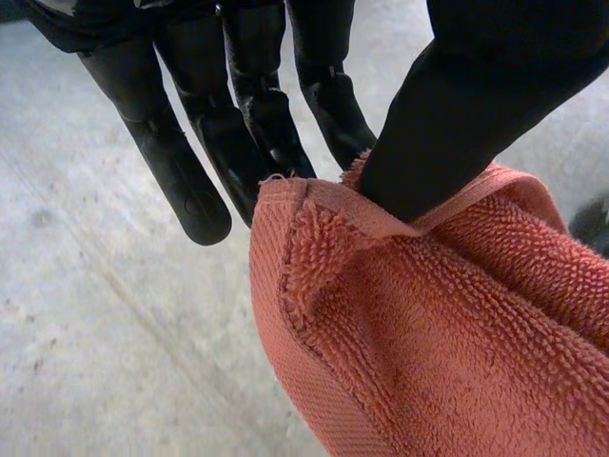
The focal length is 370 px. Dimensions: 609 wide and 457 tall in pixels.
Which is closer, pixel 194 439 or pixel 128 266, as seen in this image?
pixel 194 439

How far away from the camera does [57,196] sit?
2.539 ft

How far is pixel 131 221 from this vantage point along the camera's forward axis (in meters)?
0.783

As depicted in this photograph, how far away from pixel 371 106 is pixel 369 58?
0.264 metres

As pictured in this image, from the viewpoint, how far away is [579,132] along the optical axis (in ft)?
4.708

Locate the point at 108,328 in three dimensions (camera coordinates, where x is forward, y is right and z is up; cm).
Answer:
(66.0, -35.1, -17.3)

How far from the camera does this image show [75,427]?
567 mm

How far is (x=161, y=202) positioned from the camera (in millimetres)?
822

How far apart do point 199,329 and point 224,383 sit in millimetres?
110

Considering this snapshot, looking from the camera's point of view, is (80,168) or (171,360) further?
(80,168)

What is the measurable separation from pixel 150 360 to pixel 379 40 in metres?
1.340

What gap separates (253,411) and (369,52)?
123.5 cm

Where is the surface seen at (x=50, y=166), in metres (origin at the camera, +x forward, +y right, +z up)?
(0.810, -0.557, 0.143)

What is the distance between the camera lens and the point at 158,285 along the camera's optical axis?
2.394 feet

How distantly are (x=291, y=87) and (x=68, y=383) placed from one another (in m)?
0.929

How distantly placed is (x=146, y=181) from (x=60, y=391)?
450 millimetres

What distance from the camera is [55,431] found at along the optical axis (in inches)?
21.99

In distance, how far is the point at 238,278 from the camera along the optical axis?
774 mm

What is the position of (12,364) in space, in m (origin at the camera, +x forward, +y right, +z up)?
(0.591, -0.467, -0.212)

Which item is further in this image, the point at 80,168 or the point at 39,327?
the point at 80,168

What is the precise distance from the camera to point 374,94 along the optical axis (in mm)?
1216
